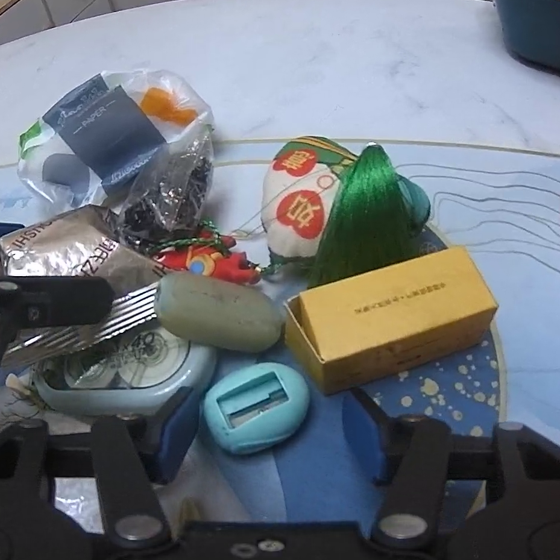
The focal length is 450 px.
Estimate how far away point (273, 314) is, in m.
0.18
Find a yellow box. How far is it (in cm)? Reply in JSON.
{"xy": [360, 329], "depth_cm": 15.5}
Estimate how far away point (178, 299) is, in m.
0.16
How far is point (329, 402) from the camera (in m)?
0.17
